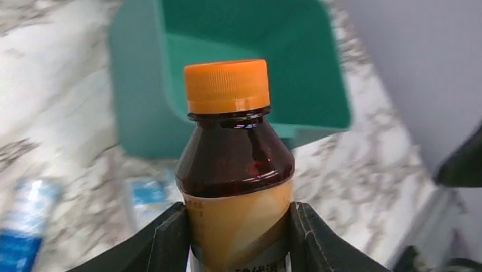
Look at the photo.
**how far ahead of the gripper tips is the small blue-labelled vial along its axis
a) 7 cm
b) 5 cm**
b)

